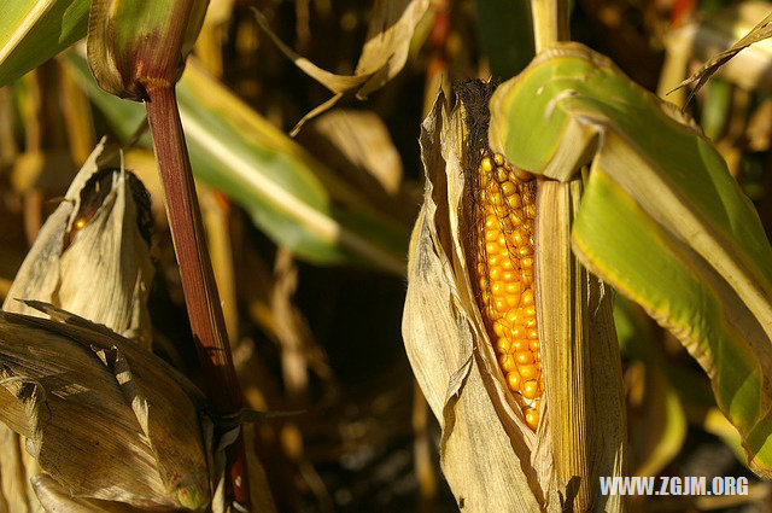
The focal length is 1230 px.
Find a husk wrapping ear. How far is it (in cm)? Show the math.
Position in the image: (472, 359)
Opposite edges: (436, 101), (559, 507)
Size in pixels = √((559 - 436)² + (507 - 101)²) = 424 px
True size ≈ 17.1 cm
Depth = focal length · true size / size in pixels = 1230 · 17.1 / 424 = 49.6 cm
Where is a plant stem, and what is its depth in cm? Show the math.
Position in the image: (196, 270)
Opposite edges: (159, 89), (246, 506)
Size in pixels = √((246 - 159)² + (506 - 89)²) = 426 px
True size ≈ 17.1 cm
Depth = focal length · true size / size in pixels = 1230 · 17.1 / 426 = 49.4 cm
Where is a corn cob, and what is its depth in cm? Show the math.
Position in the image: (509, 275)
Opposite edges: (495, 155), (531, 427)
Size in pixels = √((531 - 495)² + (427 - 155)²) = 274 px
True size ≈ 10.9 cm
Depth = focal length · true size / size in pixels = 1230 · 10.9 / 274 = 48.9 cm
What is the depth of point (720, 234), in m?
0.435
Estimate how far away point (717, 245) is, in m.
0.433
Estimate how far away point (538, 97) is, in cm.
42.4
